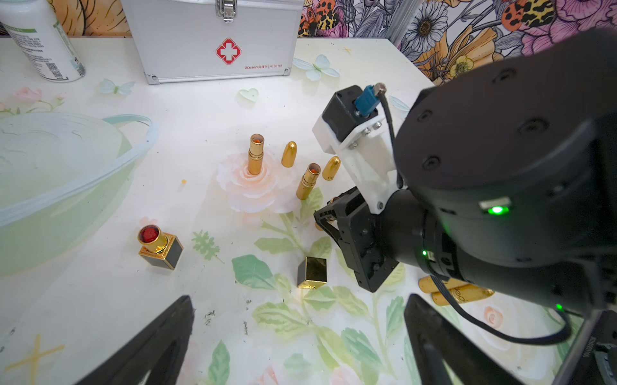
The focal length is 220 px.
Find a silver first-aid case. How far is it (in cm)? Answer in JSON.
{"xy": [213, 40], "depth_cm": 33.8}
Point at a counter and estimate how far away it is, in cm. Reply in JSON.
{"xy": [84, 300], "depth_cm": 19.7}
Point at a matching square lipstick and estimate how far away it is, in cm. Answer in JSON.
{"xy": [160, 247], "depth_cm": 19.3}
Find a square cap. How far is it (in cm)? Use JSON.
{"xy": [312, 273], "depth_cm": 22.3}
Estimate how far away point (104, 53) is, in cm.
35.8
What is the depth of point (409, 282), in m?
0.284
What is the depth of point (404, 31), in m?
0.711
